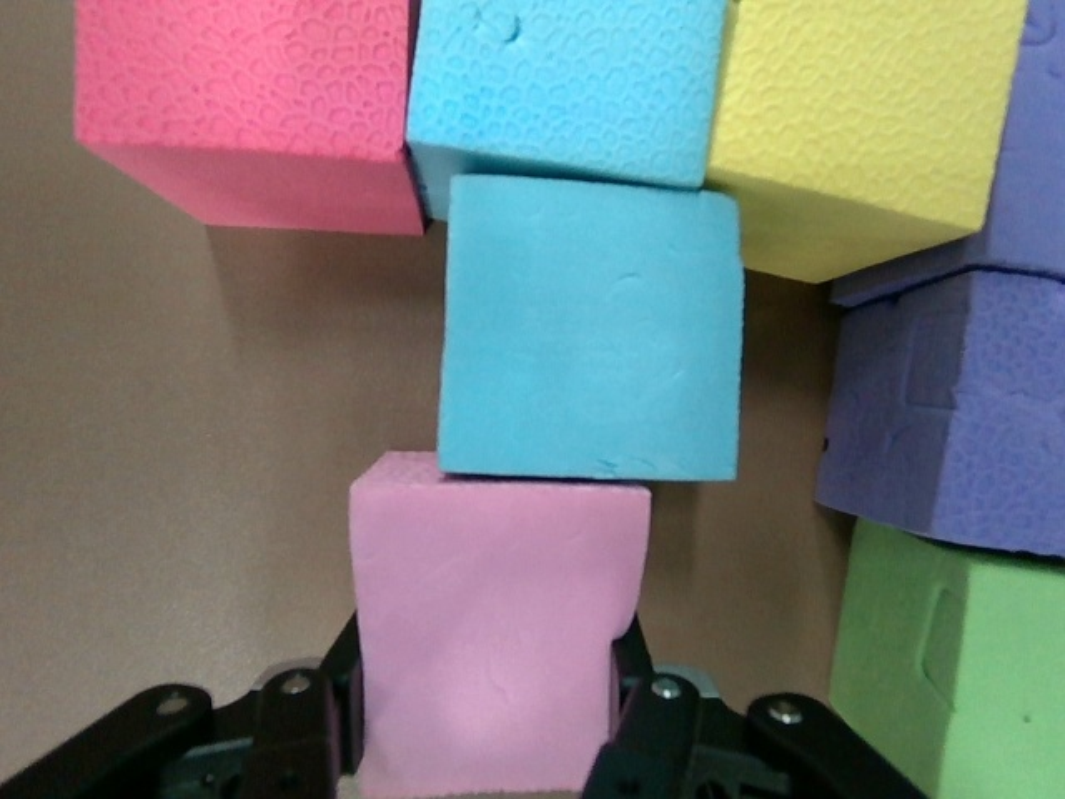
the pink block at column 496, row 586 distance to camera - 12.7 cm.
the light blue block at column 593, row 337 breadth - 5.9 cm.
